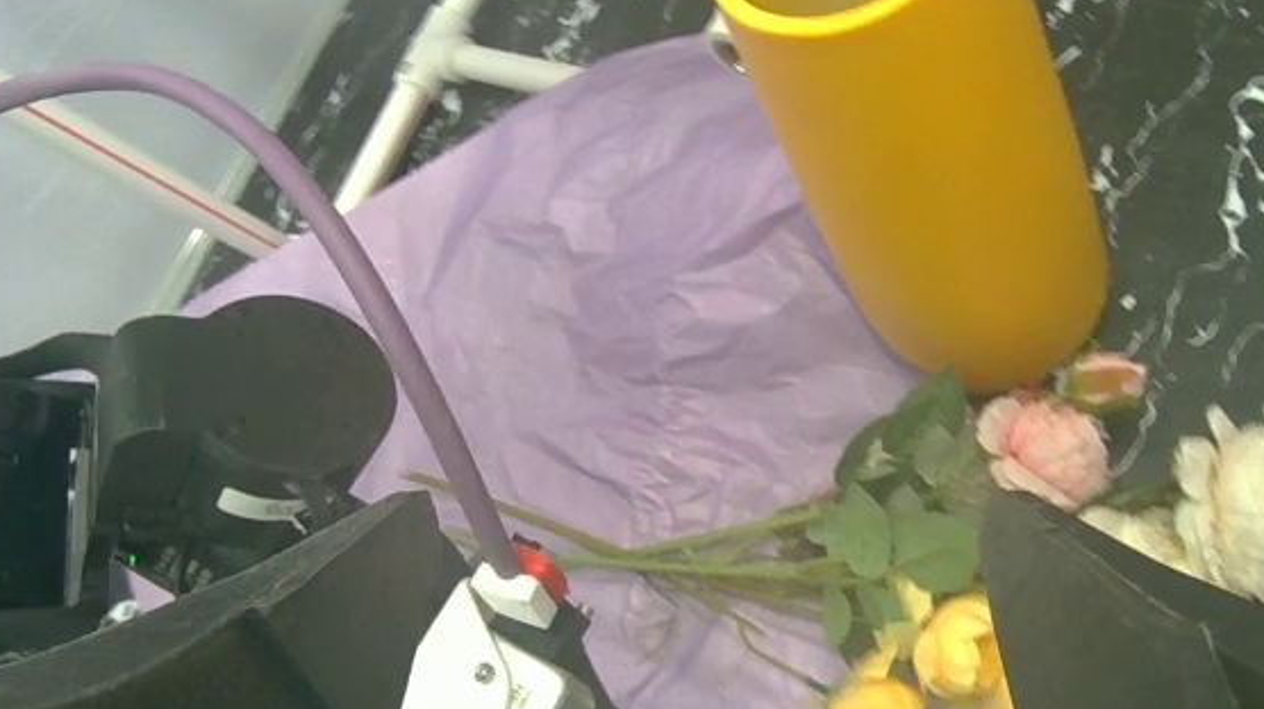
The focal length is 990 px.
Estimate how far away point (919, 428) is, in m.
0.447
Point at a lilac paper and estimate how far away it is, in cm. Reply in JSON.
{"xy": [660, 362], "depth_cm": 56.6}
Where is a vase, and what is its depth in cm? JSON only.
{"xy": [901, 76], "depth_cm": 29.8}
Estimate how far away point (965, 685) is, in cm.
40.8
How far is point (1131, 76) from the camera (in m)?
0.539
